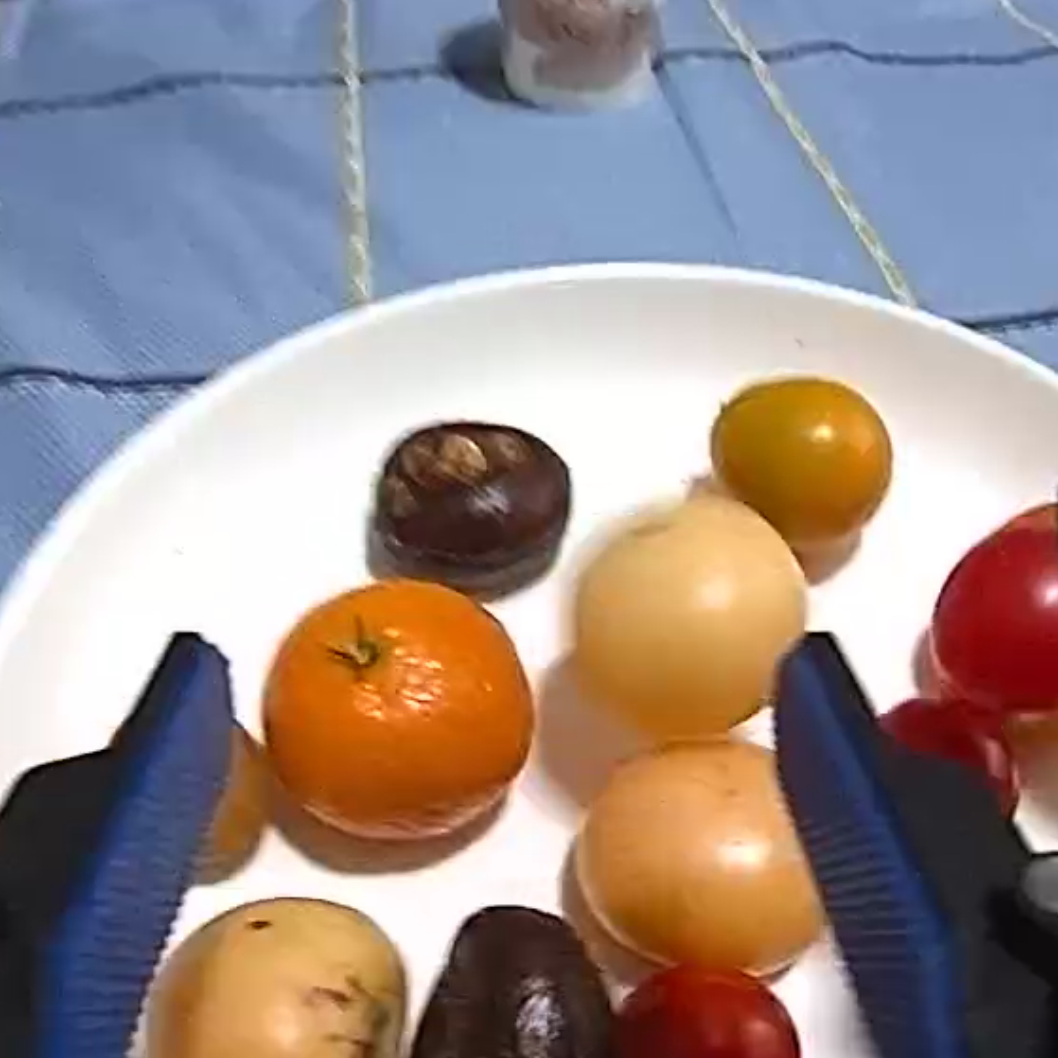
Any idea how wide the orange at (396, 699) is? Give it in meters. 0.044m
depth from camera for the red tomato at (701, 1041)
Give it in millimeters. 141mm
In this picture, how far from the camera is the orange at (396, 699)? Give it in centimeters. 17.7cm
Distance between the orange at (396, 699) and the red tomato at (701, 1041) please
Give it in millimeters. 70mm
